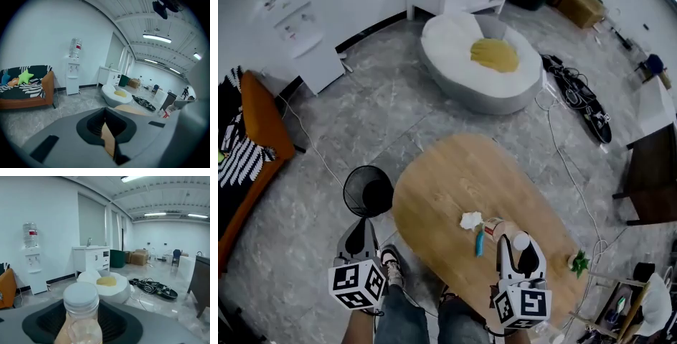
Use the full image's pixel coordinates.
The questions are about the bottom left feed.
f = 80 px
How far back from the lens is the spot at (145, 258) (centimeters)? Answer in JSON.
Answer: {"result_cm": 353.6}
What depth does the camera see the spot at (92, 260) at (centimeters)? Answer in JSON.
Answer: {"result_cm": 170.3}
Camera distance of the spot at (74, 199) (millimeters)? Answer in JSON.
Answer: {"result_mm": 1603}
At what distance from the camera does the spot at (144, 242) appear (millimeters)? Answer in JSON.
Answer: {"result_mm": 5247}
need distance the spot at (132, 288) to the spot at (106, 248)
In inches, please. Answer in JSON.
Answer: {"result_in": 46.8}
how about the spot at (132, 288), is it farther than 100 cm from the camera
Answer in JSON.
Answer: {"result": true}
